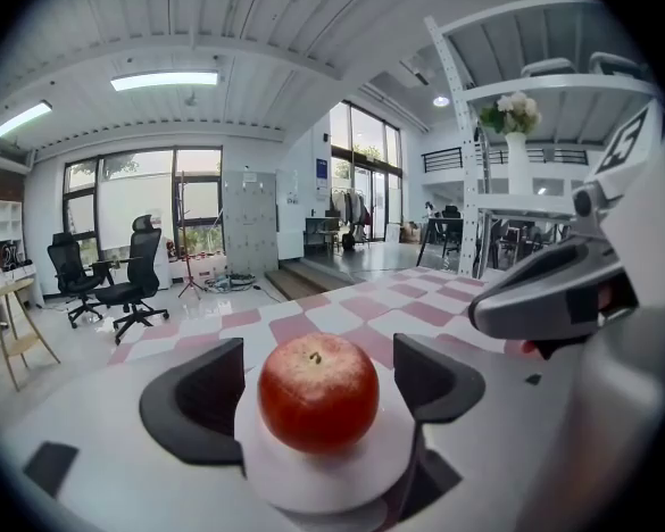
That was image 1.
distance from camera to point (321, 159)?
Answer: 3.87 m
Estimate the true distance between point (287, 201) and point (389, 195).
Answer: 4.28 m
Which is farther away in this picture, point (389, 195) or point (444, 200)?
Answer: point (444, 200)
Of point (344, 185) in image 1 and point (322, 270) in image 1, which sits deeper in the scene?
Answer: point (344, 185) in image 1
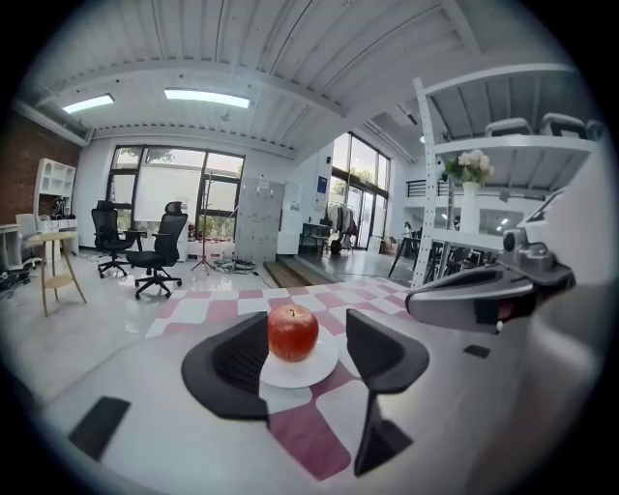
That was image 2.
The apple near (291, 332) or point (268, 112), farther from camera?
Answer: point (268, 112)
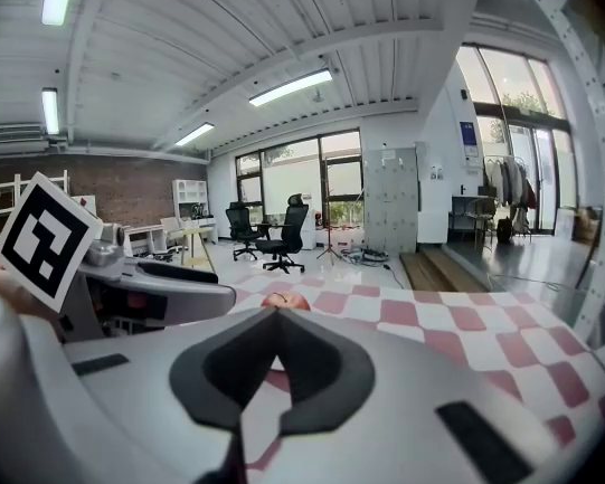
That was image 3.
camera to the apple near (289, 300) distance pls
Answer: 0.26 m
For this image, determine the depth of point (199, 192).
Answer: 4.46 m
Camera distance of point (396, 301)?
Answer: 0.37 m
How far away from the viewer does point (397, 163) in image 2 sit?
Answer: 6.33 m
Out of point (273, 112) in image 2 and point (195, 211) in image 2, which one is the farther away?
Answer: point (195, 211) in image 2
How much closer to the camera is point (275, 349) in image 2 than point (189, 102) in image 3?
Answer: 1.83 m
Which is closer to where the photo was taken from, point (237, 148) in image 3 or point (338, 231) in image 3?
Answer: point (338, 231) in image 3
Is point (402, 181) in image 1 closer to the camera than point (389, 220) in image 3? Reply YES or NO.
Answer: NO
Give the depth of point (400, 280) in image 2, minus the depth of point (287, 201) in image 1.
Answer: -0.88 m
